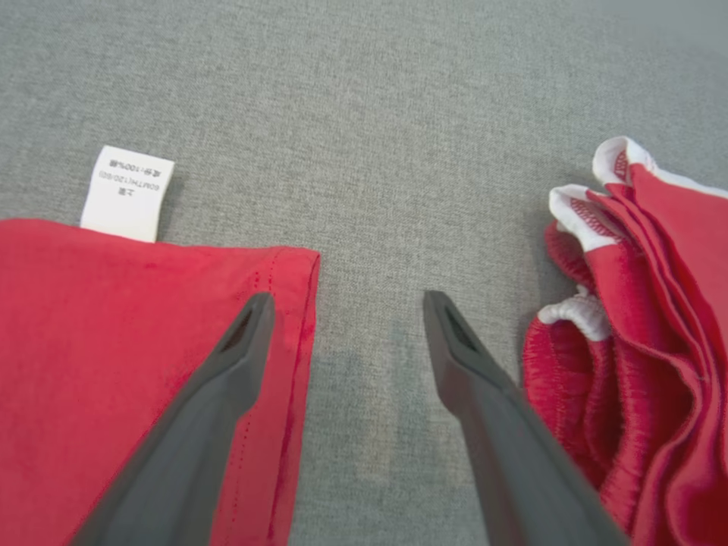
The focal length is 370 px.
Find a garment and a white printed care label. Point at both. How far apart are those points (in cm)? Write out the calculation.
Garment: pixel (35, 327), depth: about 12.1 cm
White printed care label: pixel (133, 175), depth: about 13.2 cm
Difference in the image plane: about 5.9 cm
Depth difference = 13.2 - 12.1 = 1.1 cm
Total distance = sqrt(difference in the image plane^2 + depth difference^2) = sqrt(5.9^2 + 1.1^2) = 6.0 cm
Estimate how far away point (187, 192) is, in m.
0.14
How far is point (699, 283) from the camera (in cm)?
11.7
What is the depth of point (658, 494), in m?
0.11
